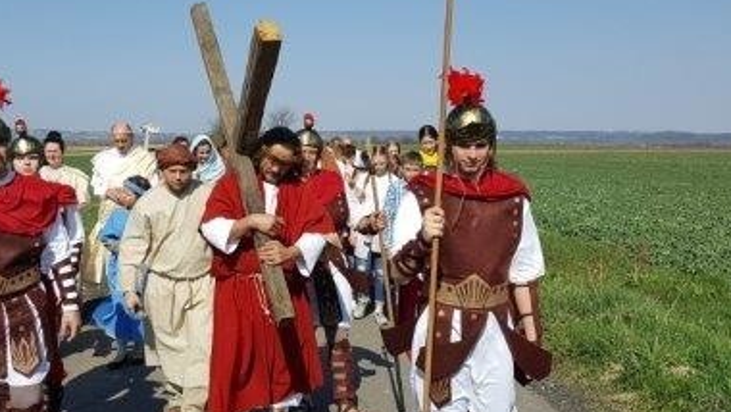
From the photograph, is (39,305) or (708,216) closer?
(39,305)

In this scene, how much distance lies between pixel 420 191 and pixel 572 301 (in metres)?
6.16

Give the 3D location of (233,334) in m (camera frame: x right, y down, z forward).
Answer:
(-0.81, 0.79, 5.38)

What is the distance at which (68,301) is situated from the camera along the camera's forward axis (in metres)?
4.87

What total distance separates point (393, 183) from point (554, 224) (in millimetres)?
15326

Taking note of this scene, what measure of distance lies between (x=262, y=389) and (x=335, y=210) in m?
1.81

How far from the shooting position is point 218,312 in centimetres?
546

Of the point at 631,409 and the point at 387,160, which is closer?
the point at 631,409

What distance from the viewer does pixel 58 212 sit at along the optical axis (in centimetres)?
483

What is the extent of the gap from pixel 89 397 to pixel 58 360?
1.78 metres

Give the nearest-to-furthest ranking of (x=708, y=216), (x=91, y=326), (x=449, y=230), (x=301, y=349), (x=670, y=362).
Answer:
1. (x=449, y=230)
2. (x=301, y=349)
3. (x=670, y=362)
4. (x=91, y=326)
5. (x=708, y=216)

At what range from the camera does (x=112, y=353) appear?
8.42 m

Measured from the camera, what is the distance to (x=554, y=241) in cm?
1919

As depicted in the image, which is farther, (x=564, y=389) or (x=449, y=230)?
(x=564, y=389)

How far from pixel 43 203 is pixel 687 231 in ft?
65.0

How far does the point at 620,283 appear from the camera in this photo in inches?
477

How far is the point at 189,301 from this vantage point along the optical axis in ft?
20.0

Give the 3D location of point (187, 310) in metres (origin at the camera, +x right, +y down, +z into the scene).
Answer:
(-1.25, 0.73, 6.11)

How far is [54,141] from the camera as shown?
9020 millimetres

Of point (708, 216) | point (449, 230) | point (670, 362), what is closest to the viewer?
point (449, 230)

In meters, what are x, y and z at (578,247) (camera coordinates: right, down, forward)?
(4.30, 0.84, 18.06)

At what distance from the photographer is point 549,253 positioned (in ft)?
54.9

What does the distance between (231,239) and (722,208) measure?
3094 cm
